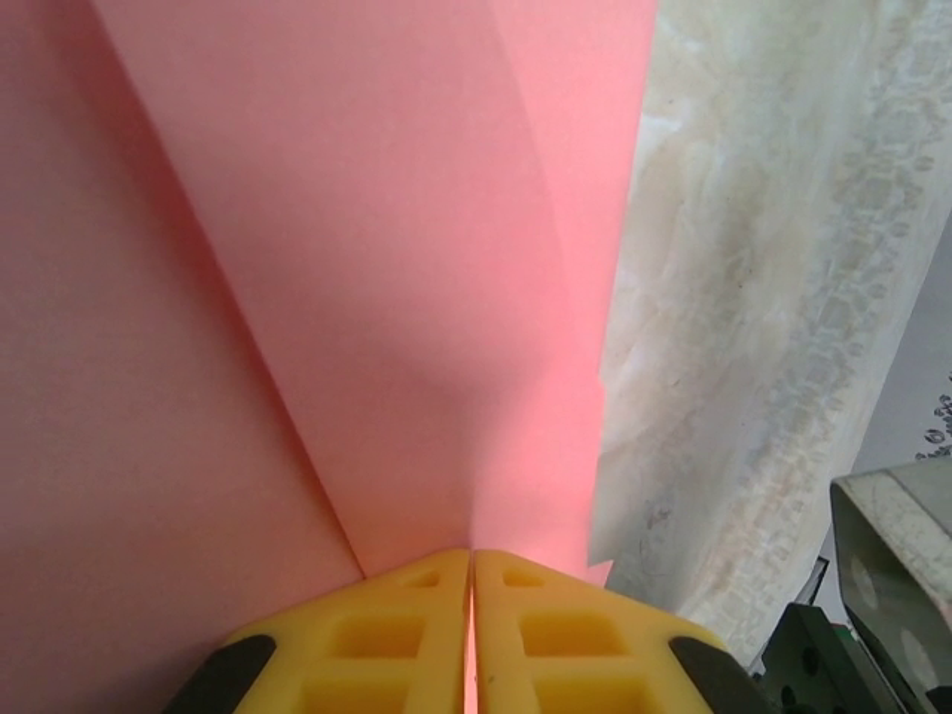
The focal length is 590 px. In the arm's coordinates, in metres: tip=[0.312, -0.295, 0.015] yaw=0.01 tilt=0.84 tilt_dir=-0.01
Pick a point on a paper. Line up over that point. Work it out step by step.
Paper: pixel (417, 298)
Spot straight below the gripper: (467, 572)
Gap right in the picture ≈ -0.008 m
Gap up in the picture ≈ 0.048 m
Picture right, in the arm's axes = (cos(yaw), sin(yaw)) = (cos(0.01), sin(0.01)) = (1.000, 0.010)
Picture up, in the arm's axes = (-sin(yaw), cos(yaw)) = (-0.010, 1.000)
Move = gap right × picture right + gap up × picture up = -0.008 × (1.000, 0.010) + 0.048 × (-0.010, 1.000) = (-0.008, 0.048) m
Target = tip + move = (0.312, -0.295) + (-0.008, 0.048) = (0.304, -0.247) m
Distance to move = √((-0.008)² + 0.048²) = 0.049 m
Lined up already (within 0.02 m)? 0.049 ≥ 0.02, so no
